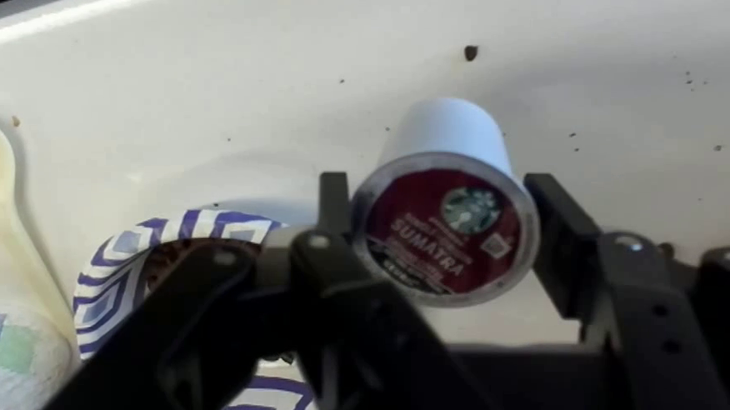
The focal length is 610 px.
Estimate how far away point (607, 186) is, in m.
0.253
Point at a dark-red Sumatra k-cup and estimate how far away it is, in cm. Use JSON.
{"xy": [445, 221], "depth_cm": 14.6}
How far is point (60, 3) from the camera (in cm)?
23.7
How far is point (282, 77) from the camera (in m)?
0.243
